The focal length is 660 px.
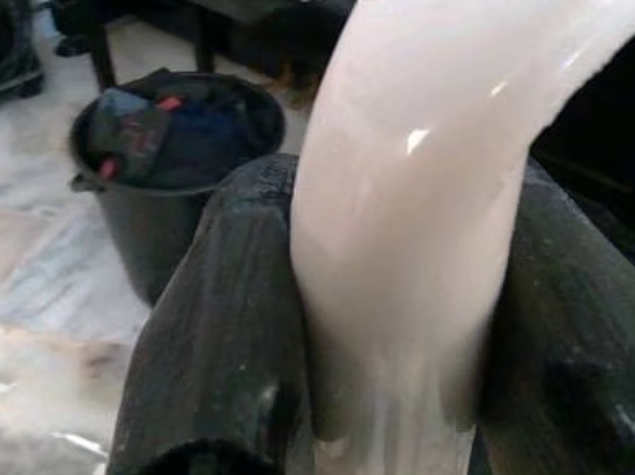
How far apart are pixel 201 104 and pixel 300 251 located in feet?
2.771

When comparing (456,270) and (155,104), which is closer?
(456,270)

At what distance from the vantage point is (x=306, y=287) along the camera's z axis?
0.064 metres

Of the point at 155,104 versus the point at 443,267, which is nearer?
the point at 443,267

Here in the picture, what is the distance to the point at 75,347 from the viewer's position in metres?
0.932

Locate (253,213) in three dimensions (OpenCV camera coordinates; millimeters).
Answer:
(-7, -3, 73)

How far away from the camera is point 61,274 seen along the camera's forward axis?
102.8 cm

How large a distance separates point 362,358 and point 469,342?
11 millimetres

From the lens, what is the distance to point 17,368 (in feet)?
2.979

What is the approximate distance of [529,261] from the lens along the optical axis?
65 mm

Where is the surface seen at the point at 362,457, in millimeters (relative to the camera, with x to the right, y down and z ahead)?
(5, 25, 77)

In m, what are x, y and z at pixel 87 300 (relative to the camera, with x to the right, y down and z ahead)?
(-0.347, 0.093, 0.991)

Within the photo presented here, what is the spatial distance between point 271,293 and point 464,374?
0.080 ft

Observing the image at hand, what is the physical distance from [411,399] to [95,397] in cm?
88.3

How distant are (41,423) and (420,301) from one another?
0.900 meters

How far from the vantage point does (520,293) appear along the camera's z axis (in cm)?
6.4

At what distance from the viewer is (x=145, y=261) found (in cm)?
88.6

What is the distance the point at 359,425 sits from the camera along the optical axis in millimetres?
74

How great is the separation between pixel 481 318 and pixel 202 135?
0.806m

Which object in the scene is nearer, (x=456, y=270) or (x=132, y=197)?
(x=456, y=270)

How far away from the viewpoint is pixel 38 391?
2.895ft
